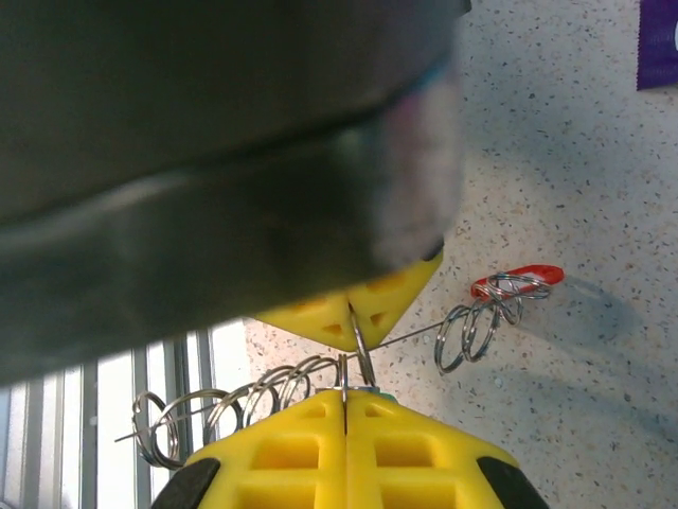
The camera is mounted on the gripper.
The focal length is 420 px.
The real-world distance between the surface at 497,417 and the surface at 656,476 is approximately 7.5 centimeters.
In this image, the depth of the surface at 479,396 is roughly 20.9 centimeters.
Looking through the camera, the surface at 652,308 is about 21.4 centimeters away.
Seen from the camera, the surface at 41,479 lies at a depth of 21.5 centimeters.
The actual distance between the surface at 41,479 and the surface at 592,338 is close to 29.6 centimeters.
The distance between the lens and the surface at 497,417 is 20.6 centimeters.
